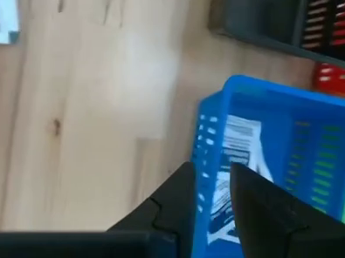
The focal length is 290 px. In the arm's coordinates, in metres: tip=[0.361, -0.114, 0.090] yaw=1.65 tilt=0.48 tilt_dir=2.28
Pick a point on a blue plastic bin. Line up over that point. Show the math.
Blue plastic bin: pixel (282, 167)
Spot straight below the gripper: (145, 139)
Gap right in the image: about 0.119 m
Gap up in the image: about -0.031 m
Image right, in the arm's axes = (cos(yaw), sin(yaw)) = (cos(1.65), sin(1.65)) = (-0.079, 0.997)
Image up, in the arm's axes = (-sin(yaw), cos(yaw)) = (-0.997, -0.079)
Move = gap right * image right + gap up * image up = 0.119 * (-0.079, 0.997) + (-0.031) * (-0.997, -0.079) = (0.022, 0.121) m
Target = tip + move = (0.361, -0.114) + (0.022, 0.121) = (0.383, 0.007) m
Length of the move = sqrt(0.022^2 + 0.121^2) = 0.123 m
Lined up to begin with (within 0.02 m)? 0.123 >= 0.02, so no
